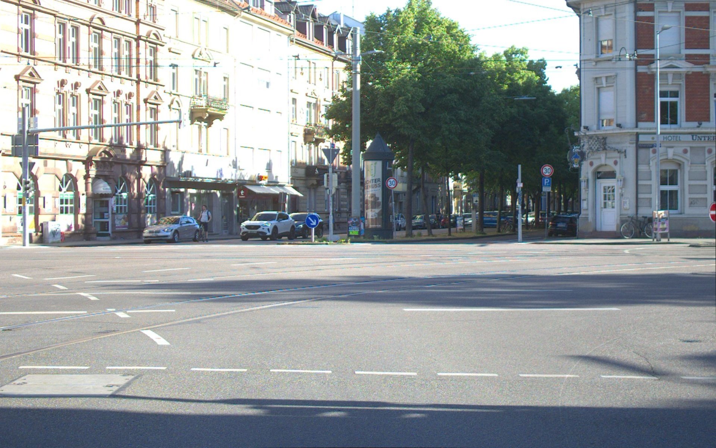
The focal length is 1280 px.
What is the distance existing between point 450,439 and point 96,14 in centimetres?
6228

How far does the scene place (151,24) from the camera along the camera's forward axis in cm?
7351

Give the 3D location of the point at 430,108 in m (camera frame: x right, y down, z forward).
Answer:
(3.91, -5.75, 66.63)

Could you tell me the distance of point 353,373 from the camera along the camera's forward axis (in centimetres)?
1090

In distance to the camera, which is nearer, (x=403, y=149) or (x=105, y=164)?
(x=105, y=164)

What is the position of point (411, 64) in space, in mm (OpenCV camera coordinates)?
(2897, -7934, 66116)

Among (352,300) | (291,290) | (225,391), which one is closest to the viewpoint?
(225,391)

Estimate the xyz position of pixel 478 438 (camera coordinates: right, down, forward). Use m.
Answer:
(0.78, 1.39, 8.15)

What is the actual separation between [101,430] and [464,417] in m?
2.52

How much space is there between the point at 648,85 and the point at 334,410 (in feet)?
167

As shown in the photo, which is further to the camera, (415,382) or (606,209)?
(606,209)

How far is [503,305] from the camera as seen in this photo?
18.2 meters

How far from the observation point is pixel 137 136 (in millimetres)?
72323

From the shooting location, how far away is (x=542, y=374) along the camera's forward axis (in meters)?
11.1

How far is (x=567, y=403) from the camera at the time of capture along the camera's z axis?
966 centimetres

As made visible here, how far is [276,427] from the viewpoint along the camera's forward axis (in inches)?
331

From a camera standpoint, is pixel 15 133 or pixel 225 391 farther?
pixel 15 133

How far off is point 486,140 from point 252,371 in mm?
59479

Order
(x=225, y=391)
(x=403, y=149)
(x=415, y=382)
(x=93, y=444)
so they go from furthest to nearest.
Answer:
(x=403, y=149) > (x=415, y=382) > (x=225, y=391) > (x=93, y=444)

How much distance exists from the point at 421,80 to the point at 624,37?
42.5ft

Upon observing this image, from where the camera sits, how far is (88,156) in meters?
66.4

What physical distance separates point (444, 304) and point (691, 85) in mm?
42575

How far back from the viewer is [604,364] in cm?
1178
